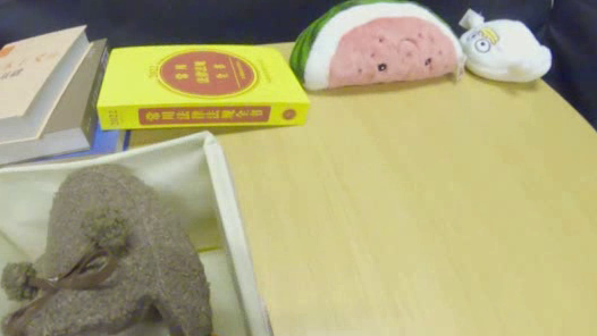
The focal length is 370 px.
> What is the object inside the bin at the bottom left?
A grey-brown fuzzy item with pom-poms
> Depth of the surface at (x=289, y=115) from the viewer (centimeters)? No need to be exact. Write numbers in words.
Forty-seven centimetres
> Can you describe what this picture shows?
A light wooden table holds a few books, two plush toys and a pale open bin with a grey-brown fuzzy item in it.
> How far is it from the surface at (x=196, y=176) over to the watermelon-slice plush at (x=380, y=45) (centimeters)? No need to be exact. Write numbers in words.
Forty centimetres
> How far is the small white plush at (x=503, y=50) from the yellow book at (x=204, y=87) (centimeters)? No need to be exact. Write numbers in words.
Fifty-six centimetres
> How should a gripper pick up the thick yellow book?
Grip it firmly across its spine and pages, keeping it closed.
